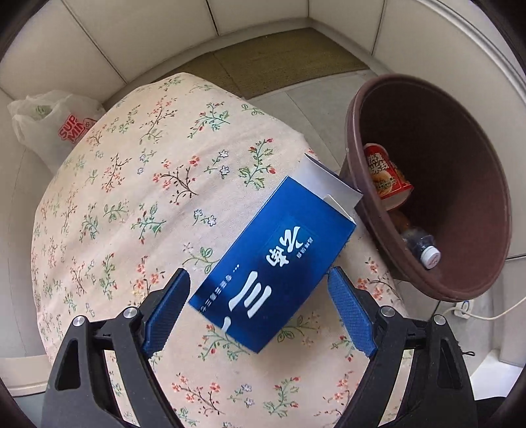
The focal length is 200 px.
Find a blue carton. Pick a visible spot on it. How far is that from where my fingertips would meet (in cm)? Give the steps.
Where the fingertips would meet: at (258, 271), depth: about 13.1 cm
Blue carton: at (289, 246), depth: about 11.8 cm
Forward = object depth - fingertip depth = 11.8 - 13.1 = -1.3 cm
Right of the fingertips: about 1.8 cm
Down from the fingertips: about -1.8 cm
Total distance = sqrt(forward^2 + right^2 + down^2) = sqrt((-1.3)^2 + 1.8^2 + (-1.8)^2) = 2.9 cm
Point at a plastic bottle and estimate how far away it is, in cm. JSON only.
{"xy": [419, 241], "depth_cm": 23.7}
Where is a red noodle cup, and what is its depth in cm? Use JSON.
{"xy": [393, 189], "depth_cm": 25.6}
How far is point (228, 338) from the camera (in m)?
0.15
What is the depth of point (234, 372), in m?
0.14
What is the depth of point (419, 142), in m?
0.24
